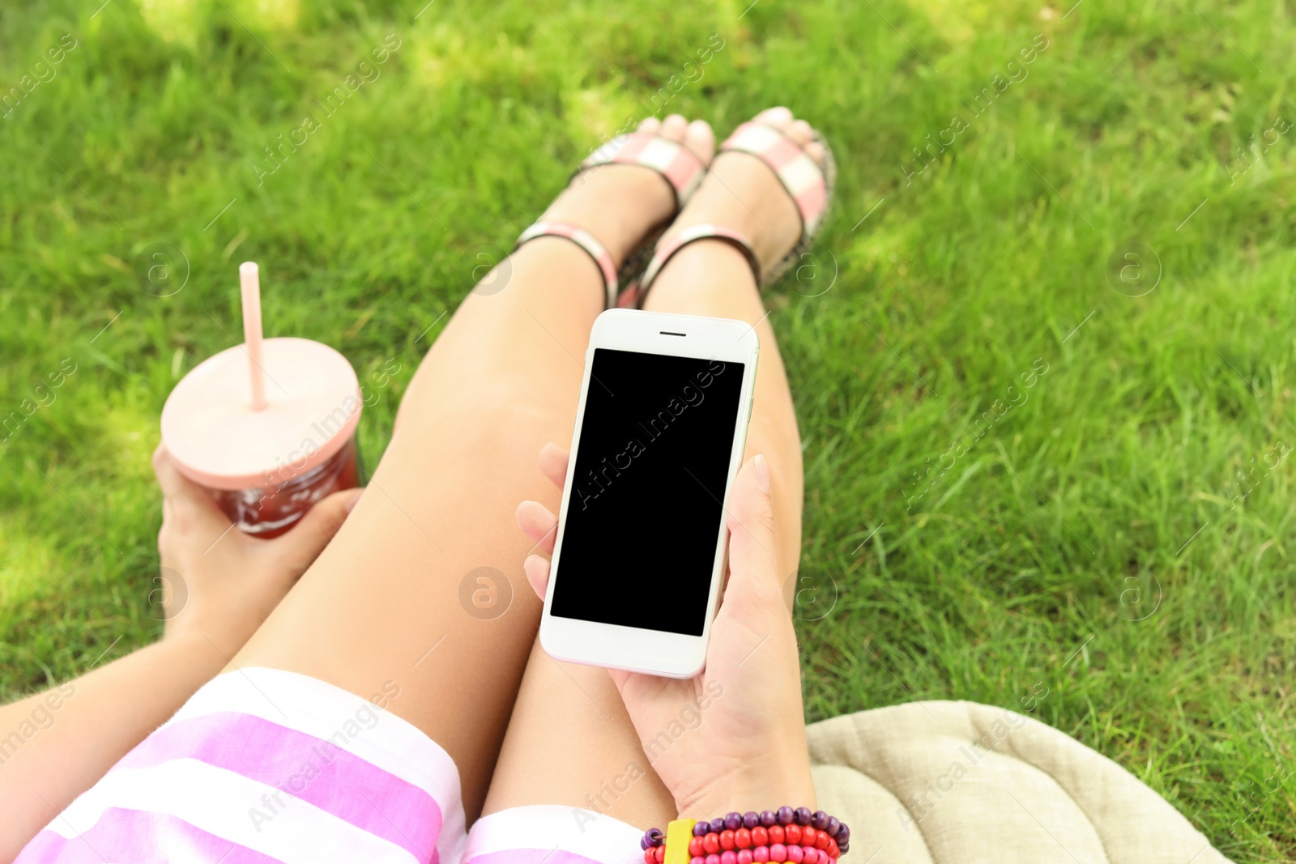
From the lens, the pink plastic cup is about 639 mm away.
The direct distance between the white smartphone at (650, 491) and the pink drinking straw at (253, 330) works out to 199 mm.
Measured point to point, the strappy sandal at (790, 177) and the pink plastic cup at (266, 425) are 379 mm apart.
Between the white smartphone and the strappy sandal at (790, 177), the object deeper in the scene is the strappy sandal.
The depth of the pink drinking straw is 619 mm.
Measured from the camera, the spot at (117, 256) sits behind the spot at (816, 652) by 128 mm.
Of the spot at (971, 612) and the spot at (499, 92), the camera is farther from the spot at (499, 92).
